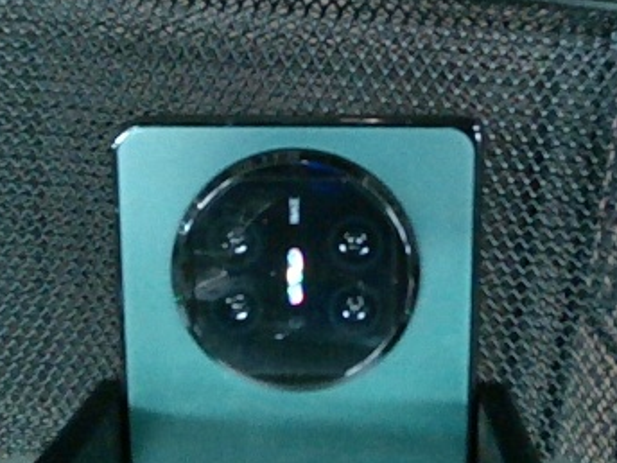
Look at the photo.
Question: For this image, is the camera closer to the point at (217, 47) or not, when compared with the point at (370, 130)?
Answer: No

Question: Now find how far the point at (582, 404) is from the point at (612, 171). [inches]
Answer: Approximately 2.6 inches

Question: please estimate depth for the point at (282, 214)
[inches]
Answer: Approximately 5.2 inches

